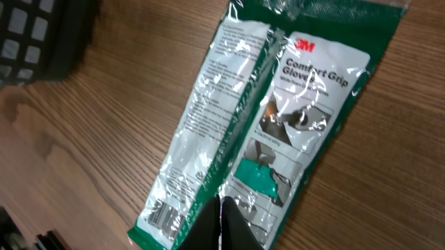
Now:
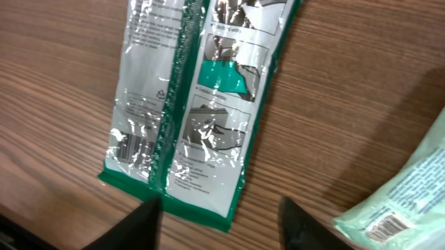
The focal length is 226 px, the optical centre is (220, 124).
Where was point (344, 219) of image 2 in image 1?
out of view
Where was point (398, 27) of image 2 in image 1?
out of view
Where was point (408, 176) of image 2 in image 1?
out of view
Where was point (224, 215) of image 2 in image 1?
out of view
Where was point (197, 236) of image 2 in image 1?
out of view
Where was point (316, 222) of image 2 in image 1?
on the gripper
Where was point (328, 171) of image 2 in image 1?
out of view
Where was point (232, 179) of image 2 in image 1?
out of view
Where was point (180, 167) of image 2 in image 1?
out of view
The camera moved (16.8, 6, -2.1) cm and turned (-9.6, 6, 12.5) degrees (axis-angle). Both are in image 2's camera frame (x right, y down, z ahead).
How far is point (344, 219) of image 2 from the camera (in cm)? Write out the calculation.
In image 1: out of view, so can't triangulate
Estimated depth ~ 15.5 cm
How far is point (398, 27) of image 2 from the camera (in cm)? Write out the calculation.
In image 1: out of view, so can't triangulate
Estimated depth ~ 13.9 cm
